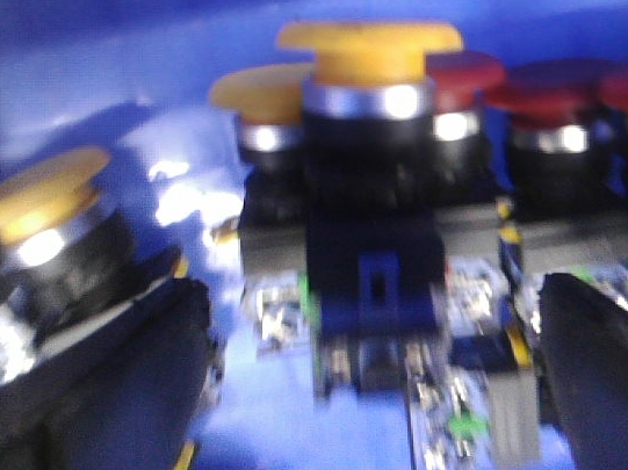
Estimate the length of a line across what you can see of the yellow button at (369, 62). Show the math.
Physical span ~ 1.4 cm
Edges: (369, 23), (369, 86)
Apparent span = 86 - 23 = 63 px
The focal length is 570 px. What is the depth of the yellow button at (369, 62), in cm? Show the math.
Distance from the camera = focal length * physical span / apparent span = 570 * 1.4 / 63 = 12.7 cm
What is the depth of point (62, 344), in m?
0.15
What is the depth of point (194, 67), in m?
0.17
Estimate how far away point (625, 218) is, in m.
0.15
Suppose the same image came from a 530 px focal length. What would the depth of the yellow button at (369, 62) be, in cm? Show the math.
Distance from the camera = focal length * physical span / apparent span = 530 * 1.4 / 63 = 11.8 cm
